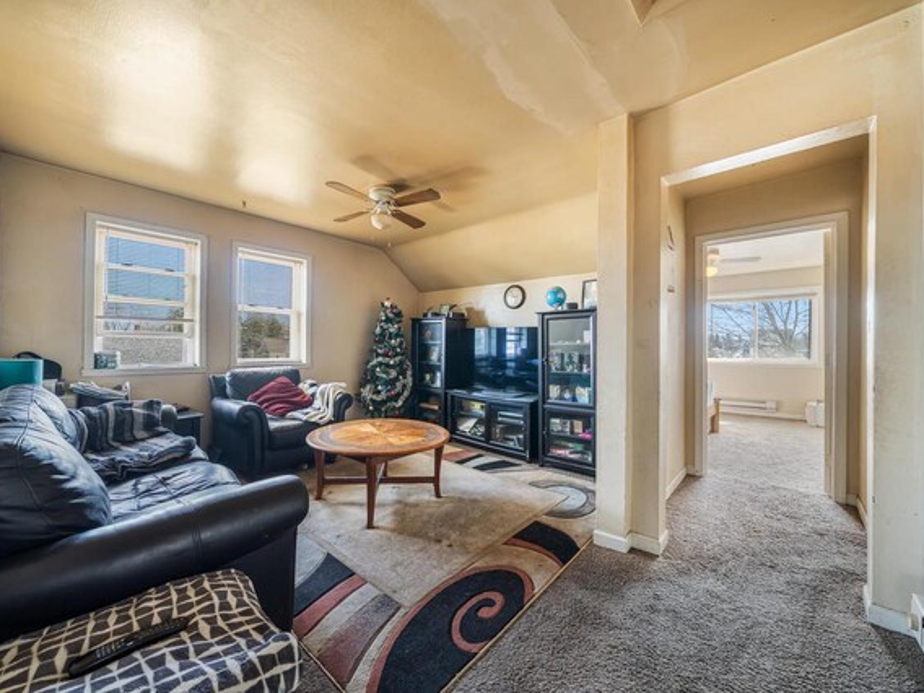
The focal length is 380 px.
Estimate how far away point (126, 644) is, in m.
0.877
